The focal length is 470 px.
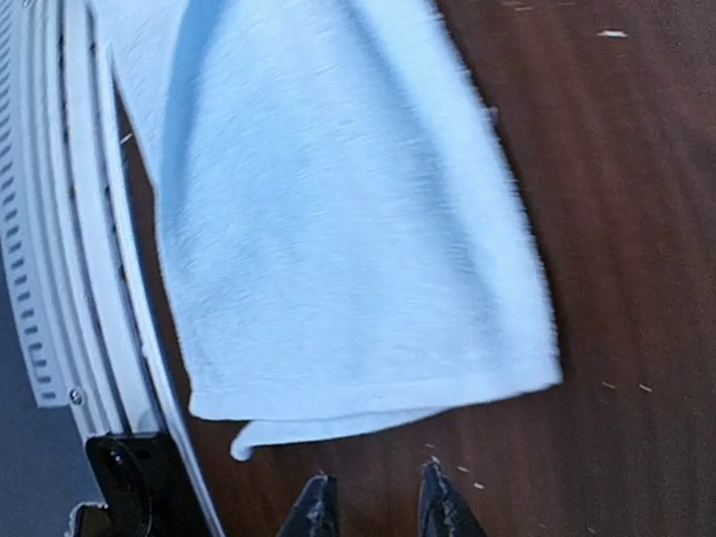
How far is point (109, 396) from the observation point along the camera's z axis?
9.42 inches

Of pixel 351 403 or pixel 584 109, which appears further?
pixel 351 403

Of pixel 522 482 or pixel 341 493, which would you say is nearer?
pixel 522 482

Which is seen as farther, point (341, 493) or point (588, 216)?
point (341, 493)

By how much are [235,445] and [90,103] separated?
20.7 cm

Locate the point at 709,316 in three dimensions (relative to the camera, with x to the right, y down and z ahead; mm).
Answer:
(150, 22, 159)

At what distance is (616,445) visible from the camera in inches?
6.83

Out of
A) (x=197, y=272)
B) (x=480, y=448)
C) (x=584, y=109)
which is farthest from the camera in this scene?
(x=197, y=272)

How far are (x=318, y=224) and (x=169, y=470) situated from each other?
160 millimetres

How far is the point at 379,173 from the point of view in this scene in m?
0.19

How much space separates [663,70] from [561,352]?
0.422 ft

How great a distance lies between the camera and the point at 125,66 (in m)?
0.22

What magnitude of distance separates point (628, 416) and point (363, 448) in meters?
0.12

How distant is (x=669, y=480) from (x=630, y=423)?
41 mm

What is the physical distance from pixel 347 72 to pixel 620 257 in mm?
139

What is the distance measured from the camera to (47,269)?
0.798 feet

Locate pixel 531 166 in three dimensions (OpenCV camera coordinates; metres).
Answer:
(0.069, -0.040, 0.175)

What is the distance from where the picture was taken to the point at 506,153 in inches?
6.95

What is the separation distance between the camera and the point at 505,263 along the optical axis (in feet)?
0.59

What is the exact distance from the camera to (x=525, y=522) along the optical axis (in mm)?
186

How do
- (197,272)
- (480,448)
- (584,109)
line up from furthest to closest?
(197,272)
(480,448)
(584,109)

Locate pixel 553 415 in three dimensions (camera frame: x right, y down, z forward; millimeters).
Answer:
(82, 63, 180)

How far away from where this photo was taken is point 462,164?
0.593ft
